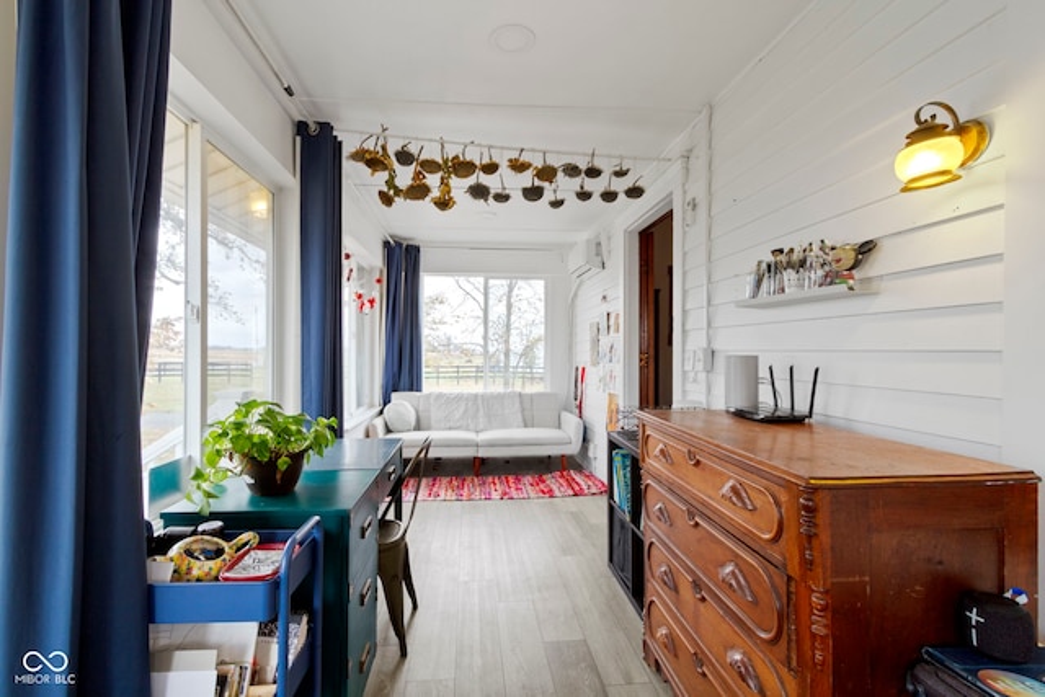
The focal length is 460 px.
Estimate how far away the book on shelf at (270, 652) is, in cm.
109.2
